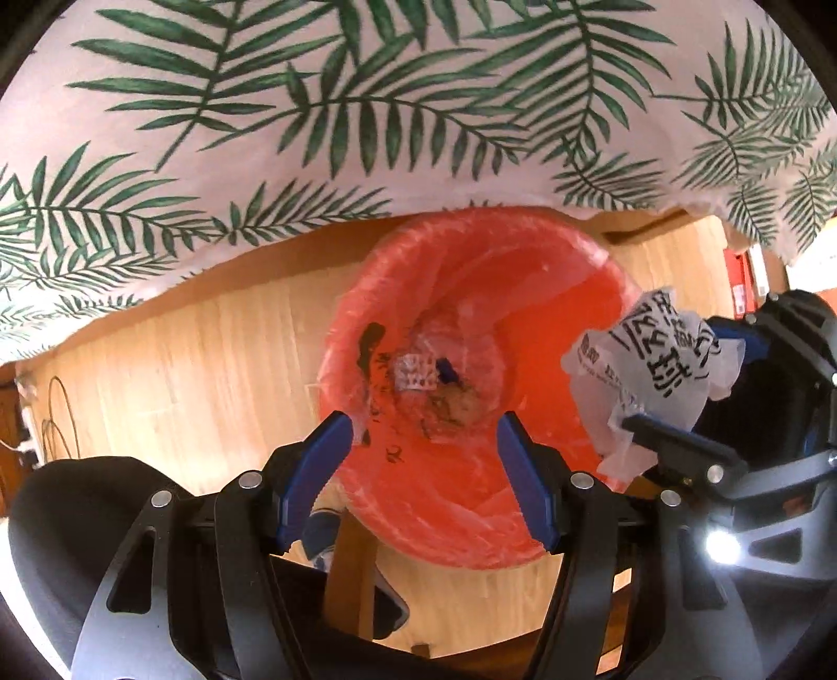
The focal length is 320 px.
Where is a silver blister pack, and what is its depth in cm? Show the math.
Position in the image: (416, 370)
Edge pixels: (415, 352), (415, 390)
Size in the image = 390 - 352 = 38 px
True size ≈ 5.4 cm
Distance = focal length × true size / size in the image = 320 × 5.4 / 38 = 45.5 cm
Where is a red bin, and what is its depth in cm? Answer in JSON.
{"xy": [550, 293], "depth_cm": 29.6}
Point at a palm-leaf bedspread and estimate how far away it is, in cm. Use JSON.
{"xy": [366, 105], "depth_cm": 9.3}
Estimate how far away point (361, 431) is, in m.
0.235
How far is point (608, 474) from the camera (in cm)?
12.3
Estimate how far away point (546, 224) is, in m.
0.230
